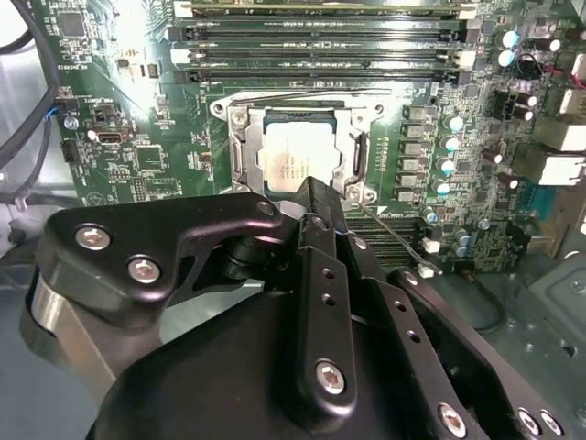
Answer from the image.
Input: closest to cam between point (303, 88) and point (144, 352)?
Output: point (144, 352)
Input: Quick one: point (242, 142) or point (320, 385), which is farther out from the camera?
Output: point (242, 142)
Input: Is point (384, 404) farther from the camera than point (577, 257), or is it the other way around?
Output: point (577, 257)
